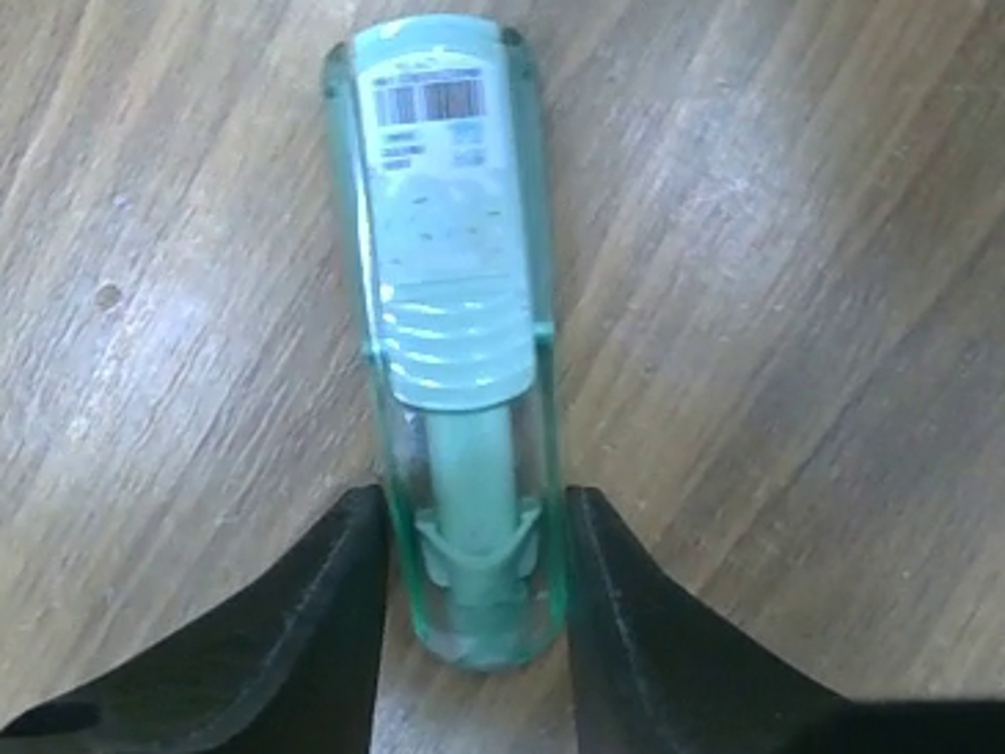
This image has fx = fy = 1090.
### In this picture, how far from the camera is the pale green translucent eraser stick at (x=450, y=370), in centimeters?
Depth: 14 cm.

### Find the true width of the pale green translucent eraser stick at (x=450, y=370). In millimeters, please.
My estimate is 25 mm.

